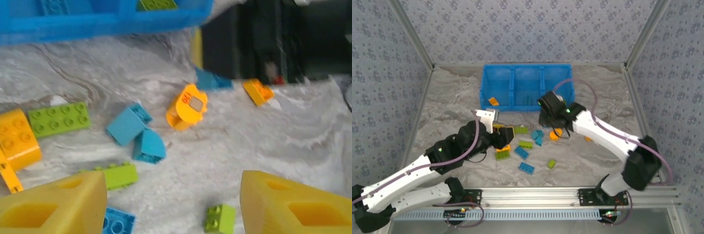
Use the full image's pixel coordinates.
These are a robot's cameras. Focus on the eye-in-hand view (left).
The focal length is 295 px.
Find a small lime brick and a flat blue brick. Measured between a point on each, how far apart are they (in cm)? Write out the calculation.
Small lime brick: at (220, 219), depth ≈ 33.6 cm
Flat blue brick: at (117, 227), depth ≈ 29.6 cm
Difference in the image plane ≈ 11.2 cm
Depth difference = 33.6 − 29.6 = 4.0 cm
Total distance = √(difference in the image plane² + depth difference²) = √(11.2² + 4.0²) = 11.9 cm
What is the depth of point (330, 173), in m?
0.50
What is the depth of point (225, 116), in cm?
45.8
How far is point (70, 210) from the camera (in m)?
0.07
